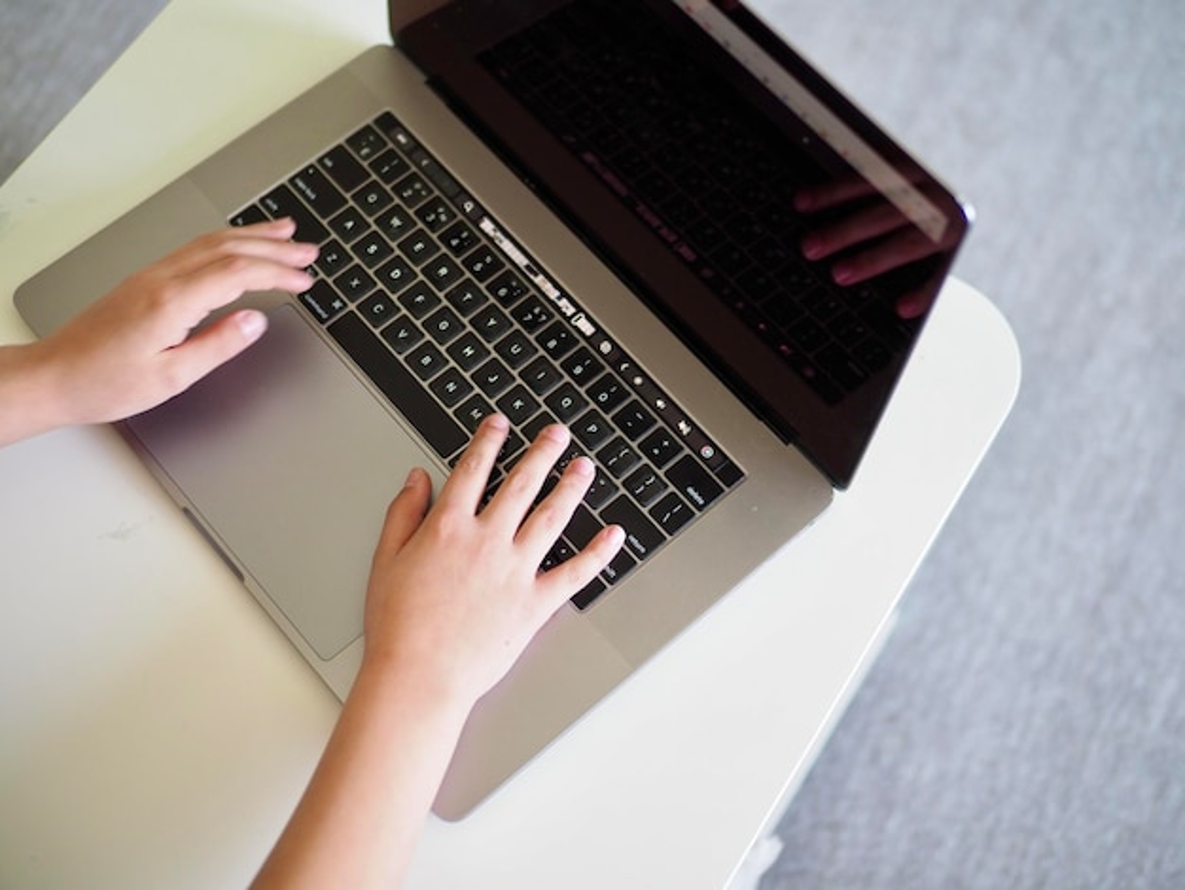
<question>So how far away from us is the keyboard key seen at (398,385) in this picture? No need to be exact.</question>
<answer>891mm</answer>
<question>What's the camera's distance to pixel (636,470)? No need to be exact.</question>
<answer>873mm</answer>
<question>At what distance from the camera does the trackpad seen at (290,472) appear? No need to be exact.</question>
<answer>873mm</answer>
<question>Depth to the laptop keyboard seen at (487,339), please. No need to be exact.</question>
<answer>901mm</answer>
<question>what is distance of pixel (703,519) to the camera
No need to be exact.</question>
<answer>865mm</answer>
